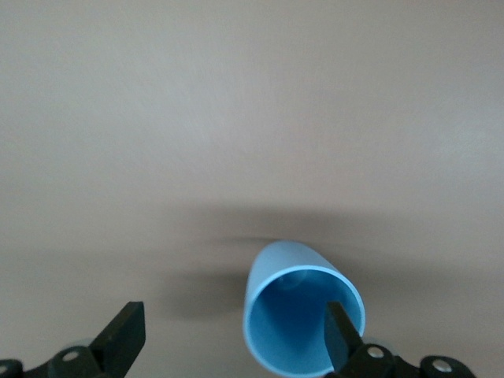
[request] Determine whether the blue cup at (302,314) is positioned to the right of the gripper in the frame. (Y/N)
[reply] Y
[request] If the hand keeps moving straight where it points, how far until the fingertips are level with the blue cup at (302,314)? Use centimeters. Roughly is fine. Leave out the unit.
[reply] 9
